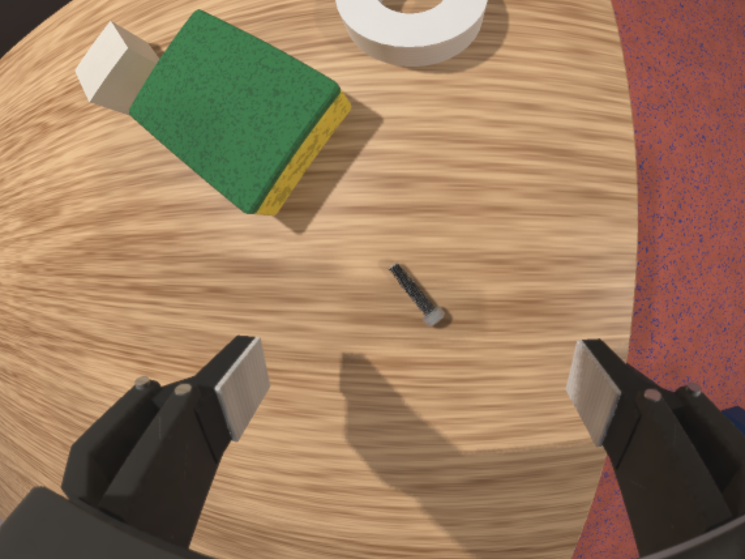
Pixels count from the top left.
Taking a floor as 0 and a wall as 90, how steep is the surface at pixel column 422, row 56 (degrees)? Around 90°
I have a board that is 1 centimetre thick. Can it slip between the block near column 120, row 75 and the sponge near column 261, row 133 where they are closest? Yes
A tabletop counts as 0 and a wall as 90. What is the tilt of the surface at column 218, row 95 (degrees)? Around 0°
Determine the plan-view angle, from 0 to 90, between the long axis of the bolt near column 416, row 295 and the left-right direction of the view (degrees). Around 50°
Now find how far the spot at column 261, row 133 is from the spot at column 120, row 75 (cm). Around 10 centimetres
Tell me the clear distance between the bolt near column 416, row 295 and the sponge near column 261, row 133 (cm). Around 5 centimetres
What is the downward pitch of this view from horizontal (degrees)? Around 78°
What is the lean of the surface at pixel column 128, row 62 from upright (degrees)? Around 1°
